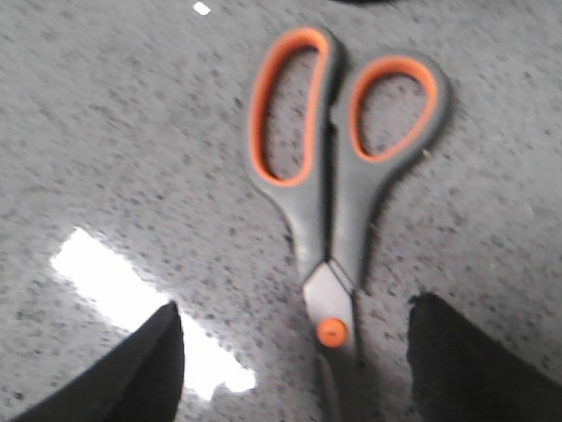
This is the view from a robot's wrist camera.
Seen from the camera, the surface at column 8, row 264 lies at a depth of 0.202m.
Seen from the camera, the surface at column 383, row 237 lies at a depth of 0.183m.
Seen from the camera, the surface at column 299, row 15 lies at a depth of 0.211m.
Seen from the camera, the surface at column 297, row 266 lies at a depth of 0.178m.
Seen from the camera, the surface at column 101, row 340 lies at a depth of 0.189m.
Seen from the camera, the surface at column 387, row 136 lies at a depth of 0.192m.
